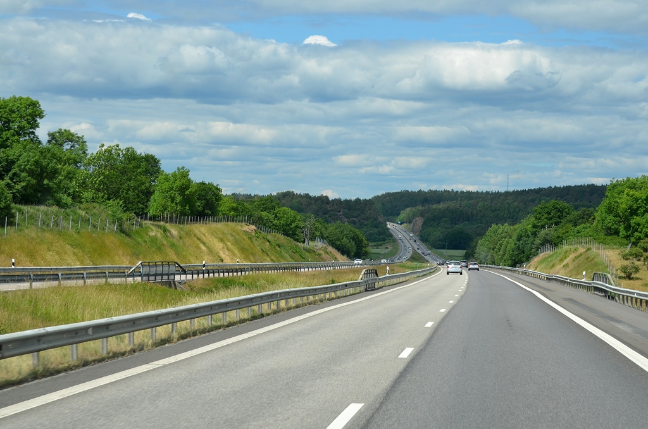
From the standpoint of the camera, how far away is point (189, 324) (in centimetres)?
1675

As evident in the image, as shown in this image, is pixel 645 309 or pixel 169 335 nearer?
pixel 169 335

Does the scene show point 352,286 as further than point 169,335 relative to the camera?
Yes

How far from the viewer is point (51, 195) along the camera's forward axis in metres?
77.6

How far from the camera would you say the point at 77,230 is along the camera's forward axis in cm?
6744

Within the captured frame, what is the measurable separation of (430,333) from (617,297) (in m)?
19.3

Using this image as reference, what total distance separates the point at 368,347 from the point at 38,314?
8288 millimetres

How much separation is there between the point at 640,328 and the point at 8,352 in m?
14.5

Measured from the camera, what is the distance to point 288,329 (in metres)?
16.8

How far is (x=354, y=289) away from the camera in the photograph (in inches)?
1435

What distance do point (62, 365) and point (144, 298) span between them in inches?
551

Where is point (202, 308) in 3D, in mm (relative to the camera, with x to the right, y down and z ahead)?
(-2611, 2025, 16281)

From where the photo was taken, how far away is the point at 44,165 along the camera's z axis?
251 feet

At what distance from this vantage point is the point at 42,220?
218 feet

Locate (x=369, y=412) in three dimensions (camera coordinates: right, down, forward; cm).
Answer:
(48, 209, 796)

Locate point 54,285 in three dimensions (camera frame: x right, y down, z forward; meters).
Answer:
(-10.85, 2.86, 30.38)

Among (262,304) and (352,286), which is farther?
(352,286)

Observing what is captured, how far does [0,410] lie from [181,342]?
6.37 metres

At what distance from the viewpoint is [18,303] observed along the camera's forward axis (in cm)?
1825

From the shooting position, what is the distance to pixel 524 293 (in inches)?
1490

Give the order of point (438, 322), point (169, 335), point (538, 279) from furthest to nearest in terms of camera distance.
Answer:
1. point (538, 279)
2. point (438, 322)
3. point (169, 335)

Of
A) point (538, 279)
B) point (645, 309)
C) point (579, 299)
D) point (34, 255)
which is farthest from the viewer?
point (538, 279)

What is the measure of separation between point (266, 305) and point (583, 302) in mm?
14163
